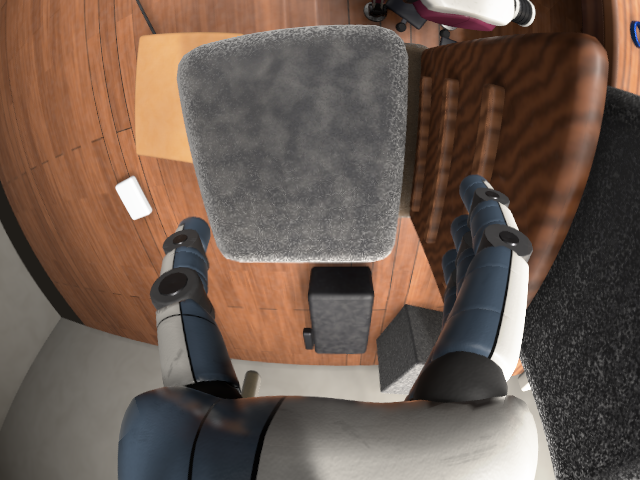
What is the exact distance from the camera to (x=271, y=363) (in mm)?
2340

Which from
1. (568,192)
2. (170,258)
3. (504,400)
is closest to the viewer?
(504,400)

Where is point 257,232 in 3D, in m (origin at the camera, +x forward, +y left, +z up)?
(0.601, 0.145, 0.017)

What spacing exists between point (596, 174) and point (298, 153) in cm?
48.3

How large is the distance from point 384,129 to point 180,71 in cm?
41.9

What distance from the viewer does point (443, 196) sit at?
49.7 cm

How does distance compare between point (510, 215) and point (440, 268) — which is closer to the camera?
point (510, 215)

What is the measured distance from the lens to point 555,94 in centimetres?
15.7

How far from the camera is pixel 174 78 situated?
0.68 m

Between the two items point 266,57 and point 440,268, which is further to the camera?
point 440,268

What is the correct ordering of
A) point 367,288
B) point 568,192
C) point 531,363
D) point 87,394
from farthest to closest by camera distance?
point 87,394, point 367,288, point 531,363, point 568,192

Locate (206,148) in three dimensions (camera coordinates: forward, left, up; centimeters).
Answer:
(48.6, 23.2, 18.7)

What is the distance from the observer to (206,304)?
0.312ft

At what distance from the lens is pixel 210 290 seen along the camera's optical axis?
178.0cm

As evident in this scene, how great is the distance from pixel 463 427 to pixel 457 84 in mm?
505

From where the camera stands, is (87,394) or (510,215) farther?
(87,394)

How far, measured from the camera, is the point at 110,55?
0.84m

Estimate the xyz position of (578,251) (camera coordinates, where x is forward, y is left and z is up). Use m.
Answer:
(0.217, -0.322, -0.014)

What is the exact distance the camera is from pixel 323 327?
151.4 cm

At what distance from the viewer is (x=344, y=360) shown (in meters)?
2.23

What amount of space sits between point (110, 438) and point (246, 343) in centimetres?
184.6

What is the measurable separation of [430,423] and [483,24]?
797 millimetres

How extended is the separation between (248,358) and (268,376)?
27.3 cm
